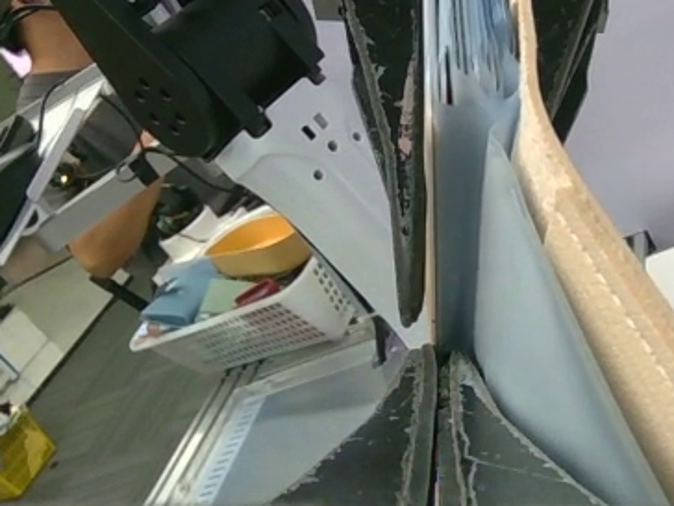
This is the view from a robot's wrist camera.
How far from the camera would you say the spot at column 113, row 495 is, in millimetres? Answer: 2869
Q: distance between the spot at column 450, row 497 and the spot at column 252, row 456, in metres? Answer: 0.808
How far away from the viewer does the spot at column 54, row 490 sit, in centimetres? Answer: 322.5
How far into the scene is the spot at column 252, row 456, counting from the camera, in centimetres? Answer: 86.1
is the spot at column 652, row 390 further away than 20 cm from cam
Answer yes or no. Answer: no
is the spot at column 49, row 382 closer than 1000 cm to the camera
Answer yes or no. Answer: yes
